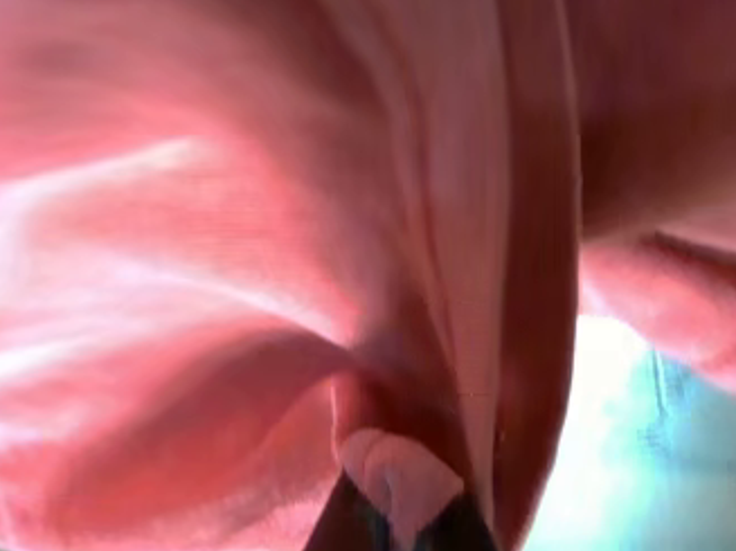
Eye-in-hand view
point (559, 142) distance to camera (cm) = 10.8
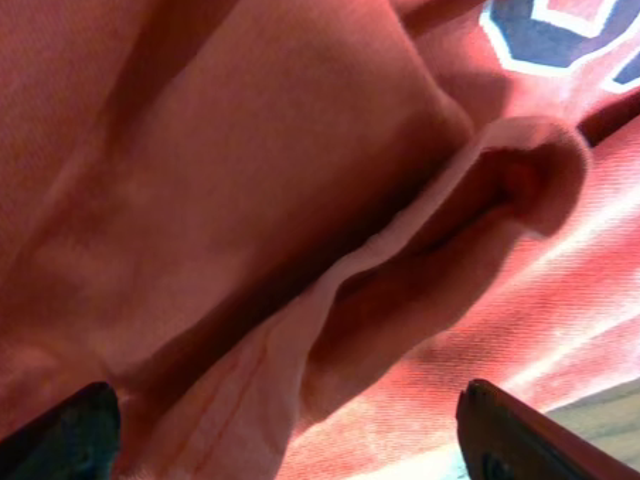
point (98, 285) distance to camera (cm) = 8.6
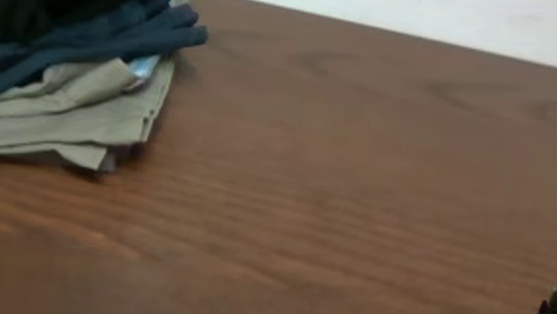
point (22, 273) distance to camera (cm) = 29.5
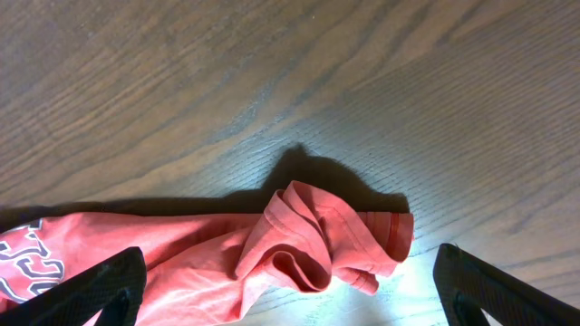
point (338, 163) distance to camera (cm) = 24.6
